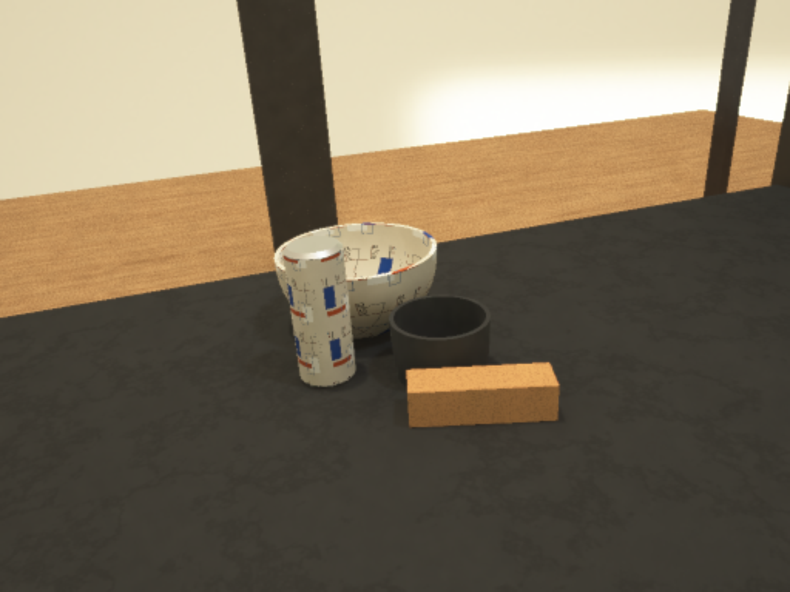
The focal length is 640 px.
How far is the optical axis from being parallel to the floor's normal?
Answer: 66°
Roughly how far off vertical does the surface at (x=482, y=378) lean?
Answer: 90°
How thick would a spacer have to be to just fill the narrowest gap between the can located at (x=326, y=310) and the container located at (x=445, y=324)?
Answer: 36 mm
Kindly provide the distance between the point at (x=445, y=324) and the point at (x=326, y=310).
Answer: 134 mm
